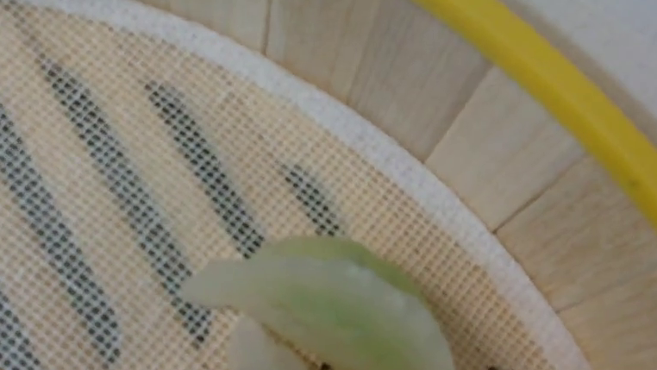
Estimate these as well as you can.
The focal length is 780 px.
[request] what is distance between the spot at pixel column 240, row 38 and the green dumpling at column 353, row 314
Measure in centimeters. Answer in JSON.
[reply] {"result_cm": 5.2}
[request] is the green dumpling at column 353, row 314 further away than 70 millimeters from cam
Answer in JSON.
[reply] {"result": true}
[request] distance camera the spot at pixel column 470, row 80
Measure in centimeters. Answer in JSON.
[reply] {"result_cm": 11.2}
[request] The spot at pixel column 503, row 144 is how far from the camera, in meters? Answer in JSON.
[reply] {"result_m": 0.116}
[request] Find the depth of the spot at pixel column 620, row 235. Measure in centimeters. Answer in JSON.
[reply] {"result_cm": 10.8}
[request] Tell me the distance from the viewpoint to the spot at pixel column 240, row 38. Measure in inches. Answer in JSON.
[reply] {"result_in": 5.4}
